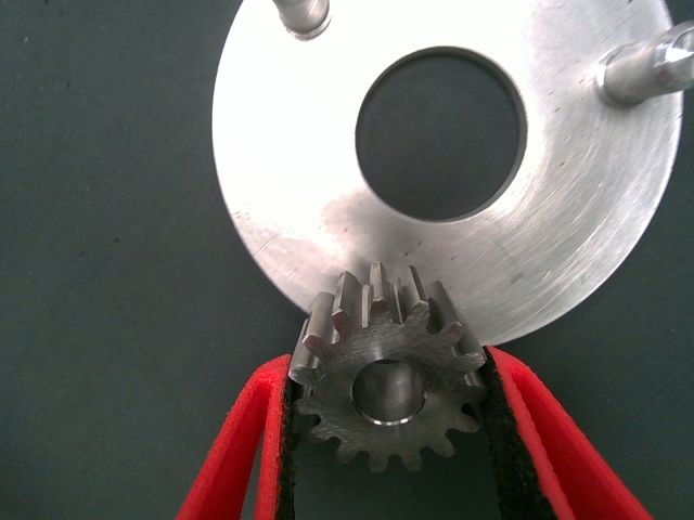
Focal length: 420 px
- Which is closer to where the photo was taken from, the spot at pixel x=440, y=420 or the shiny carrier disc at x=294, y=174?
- The closer one is the spot at pixel x=440, y=420.
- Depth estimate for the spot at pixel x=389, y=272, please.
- Looks like 5 inches.
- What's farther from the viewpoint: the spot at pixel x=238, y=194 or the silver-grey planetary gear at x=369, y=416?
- The spot at pixel x=238, y=194 is deeper.
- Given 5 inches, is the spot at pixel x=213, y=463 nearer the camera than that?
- yes
